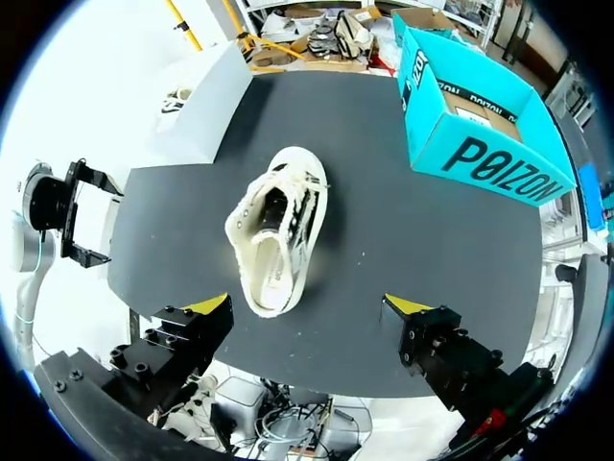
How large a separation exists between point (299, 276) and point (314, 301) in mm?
51

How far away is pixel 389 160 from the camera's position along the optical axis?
324 millimetres

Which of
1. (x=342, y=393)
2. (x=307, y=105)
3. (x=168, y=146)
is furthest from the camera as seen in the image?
(x=307, y=105)

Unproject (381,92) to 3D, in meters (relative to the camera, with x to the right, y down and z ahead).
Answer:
(0.164, -0.304, 0.359)

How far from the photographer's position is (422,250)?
0.29m

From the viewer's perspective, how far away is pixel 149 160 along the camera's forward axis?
1.272 feet

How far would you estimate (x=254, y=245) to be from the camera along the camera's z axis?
10.67 inches

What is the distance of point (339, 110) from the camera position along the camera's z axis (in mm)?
363

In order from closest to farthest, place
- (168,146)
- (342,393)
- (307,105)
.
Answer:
(342,393) < (168,146) < (307,105)

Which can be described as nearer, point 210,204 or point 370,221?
point 370,221

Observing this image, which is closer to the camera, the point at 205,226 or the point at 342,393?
the point at 342,393

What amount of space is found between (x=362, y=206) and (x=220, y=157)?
305mm

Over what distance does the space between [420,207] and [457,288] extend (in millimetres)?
154

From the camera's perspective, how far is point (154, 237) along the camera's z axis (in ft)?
1.22

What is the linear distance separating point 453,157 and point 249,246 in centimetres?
32.9

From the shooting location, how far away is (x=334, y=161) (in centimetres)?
33.9

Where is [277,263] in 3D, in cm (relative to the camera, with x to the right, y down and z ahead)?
(-4.4, 5.1, 29.0)

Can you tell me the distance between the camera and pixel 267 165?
0.36 metres

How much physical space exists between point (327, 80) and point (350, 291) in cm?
46.1

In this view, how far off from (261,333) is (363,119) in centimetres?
43.4

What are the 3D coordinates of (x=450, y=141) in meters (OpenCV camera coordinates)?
(0.197, -0.120, 0.211)

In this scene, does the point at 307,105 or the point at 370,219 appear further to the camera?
the point at 307,105

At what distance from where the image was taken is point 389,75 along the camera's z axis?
1103 mm
